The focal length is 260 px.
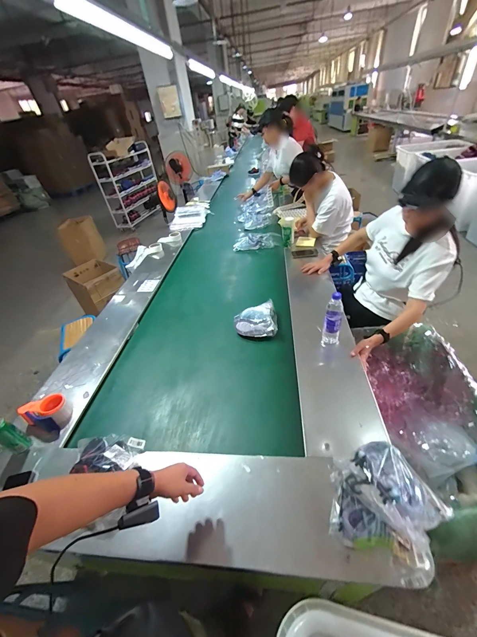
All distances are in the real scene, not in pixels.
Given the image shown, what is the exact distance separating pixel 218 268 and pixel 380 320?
108.3 centimetres

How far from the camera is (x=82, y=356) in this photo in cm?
119.6

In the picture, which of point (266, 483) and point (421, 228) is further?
point (421, 228)

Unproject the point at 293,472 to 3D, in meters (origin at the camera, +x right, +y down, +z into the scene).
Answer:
(0.154, 0.428, 0.723)

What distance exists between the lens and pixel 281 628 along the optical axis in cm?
55.1

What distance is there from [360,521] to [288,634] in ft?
0.90

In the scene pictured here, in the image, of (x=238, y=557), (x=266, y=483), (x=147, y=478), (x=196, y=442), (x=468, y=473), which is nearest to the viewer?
(x=147, y=478)

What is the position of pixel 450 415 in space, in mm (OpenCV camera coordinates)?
(854, 391, 1044)

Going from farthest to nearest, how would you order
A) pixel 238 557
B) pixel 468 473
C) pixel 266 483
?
pixel 468 473 > pixel 266 483 > pixel 238 557

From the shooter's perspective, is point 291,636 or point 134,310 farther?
point 134,310

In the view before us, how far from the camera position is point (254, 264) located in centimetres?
184.5

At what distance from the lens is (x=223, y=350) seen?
1.19 meters

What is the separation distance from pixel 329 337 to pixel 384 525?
0.64 metres

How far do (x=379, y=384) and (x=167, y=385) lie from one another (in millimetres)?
1001

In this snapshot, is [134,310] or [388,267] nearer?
[388,267]

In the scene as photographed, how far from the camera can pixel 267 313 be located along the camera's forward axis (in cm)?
119.8

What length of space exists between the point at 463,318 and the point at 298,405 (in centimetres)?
197.7

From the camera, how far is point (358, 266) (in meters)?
2.37

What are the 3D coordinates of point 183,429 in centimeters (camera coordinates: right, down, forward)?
(-18.8, 38.2, 89.2)

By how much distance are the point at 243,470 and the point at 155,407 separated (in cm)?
40.9

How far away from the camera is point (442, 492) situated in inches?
37.13

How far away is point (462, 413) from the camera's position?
1017 mm

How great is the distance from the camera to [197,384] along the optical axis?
104.4 centimetres
